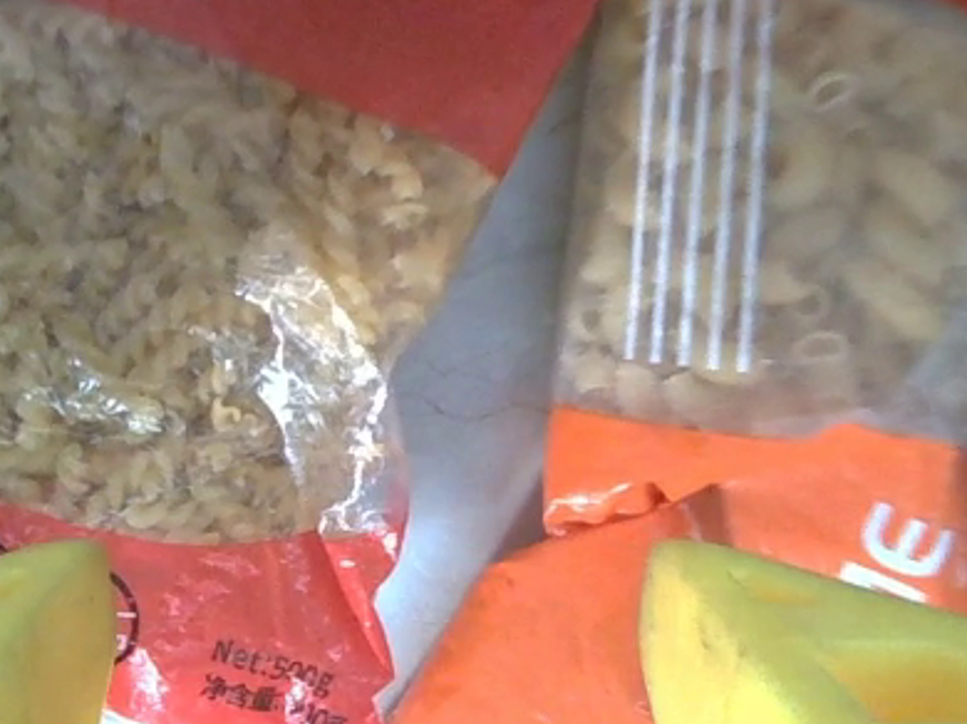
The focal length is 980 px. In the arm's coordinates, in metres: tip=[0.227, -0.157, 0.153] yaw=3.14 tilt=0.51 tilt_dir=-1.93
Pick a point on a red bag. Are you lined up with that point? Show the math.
Red bag: at (88, 199)
Spot straight below the gripper: (278, 419)
Error right in the picture ≈ -0.036 m
Error up in the picture ≈ 0.042 m
Picture right, in the arm's axes = (cos(yaw), sin(yaw)) = (cos(3.14), sin(3.14)) = (-1.000, 0.002)
Picture up, in the arm's axes = (-sin(yaw), cos(yaw)) = (-0.002, -1.000)
Move = error right · picture right + error up · picture up = -0.036 · (-1.000, 0.002) + 0.042 · (-0.002, -1.000) = (0.036, -0.042) m
Target = tip + move = (0.227, -0.157) + (0.036, -0.042) = (0.263, -0.199) m
Distance to move = √(0.036² + (-0.042)²) = 0.055 m
Lined up (within 0.02 m)? 0.055 ≥ 0.02, so no
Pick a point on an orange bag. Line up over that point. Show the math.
Orange bag: at (834, 373)
Spot straight below the gripper: (278, 419)
Error right in the picture ≈ 0.106 m
Error up in the picture ≈ 0.007 m
Picture right, in the arm's axes = (cos(yaw), sin(yaw)) = (cos(3.14), sin(3.14)) = (-1.000, 0.002)
Picture up, in the arm's axes = (-sin(yaw), cos(yaw)) = (-0.002, -1.000)
Move = error right · picture right + error up · picture up = 0.106 · (-1.000, 0.002) + 0.007 · (-0.002, -1.000) = (-0.106, -0.007) m
Target = tip + move = (0.227, -0.157) + (-0.106, -0.007) = (0.121, -0.164) m
Distance to move = √((-0.106)² + (-0.007)²) = 0.106 m
Lined up before moving (within 0.02 m)? 0.106 ≥ 0.02, so no
